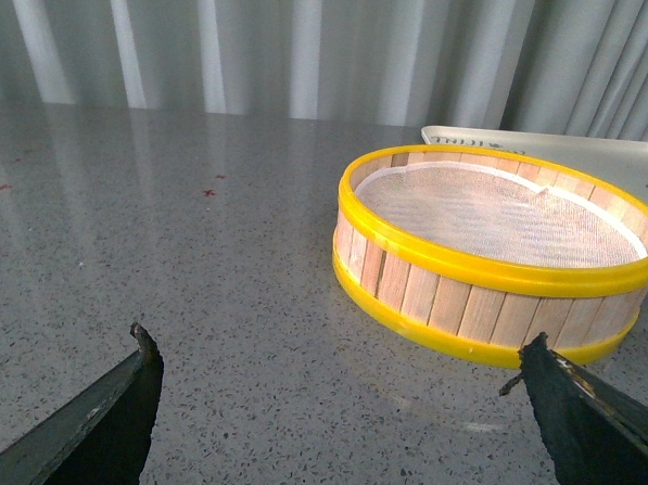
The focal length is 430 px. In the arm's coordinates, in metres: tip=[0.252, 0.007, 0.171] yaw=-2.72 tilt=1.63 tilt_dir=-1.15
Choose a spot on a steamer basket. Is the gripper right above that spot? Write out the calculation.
Steamer basket: at (468, 306)
Spot straight below the gripper: below the picture
Error right in the picture ~ 0.086 m
Error up in the picture ~ 0.124 m
Picture right, in the arm's axes = (cos(yaw), sin(yaw)) = (cos(-2.72), sin(-2.72)) = (-0.912, -0.409)
Picture up, in the arm's axes = (-sin(yaw), cos(yaw)) = (0.409, -0.912)
Move = error right * picture right + error up * picture up = 0.086 * (-0.912, -0.409) + 0.124 * (0.409, -0.912) = (-0.028, -0.148) m
Target = tip + move = (0.252, 0.007) + (-0.028, -0.148) = (0.224, -0.141) m
Distance to move = sqrt((-0.028)**2 + (-0.148)**2) = 0.151 m
Lined up (within 0.02 m)? 0.151 >= 0.02, so no
